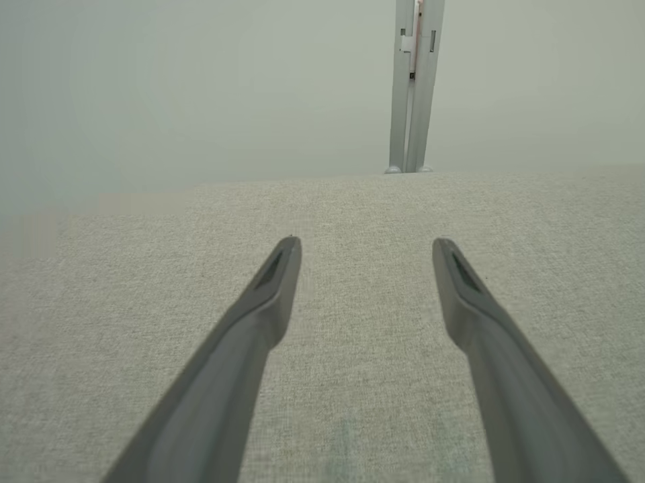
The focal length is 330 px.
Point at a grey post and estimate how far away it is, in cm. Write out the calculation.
Location: (421, 86)
Opposite edges: (391, 85), (433, 88)
Apparent size = sqrt((433 - 391)^2 + (88 - 85)^2) = 42 px
True size ≈ 8.0 cm
Depth = focal length * true size / apparent size = 330 * 8.0 / 42 = 62.9 cm
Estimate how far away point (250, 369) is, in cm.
6.9
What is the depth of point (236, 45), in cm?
56.0
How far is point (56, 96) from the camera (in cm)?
57.0
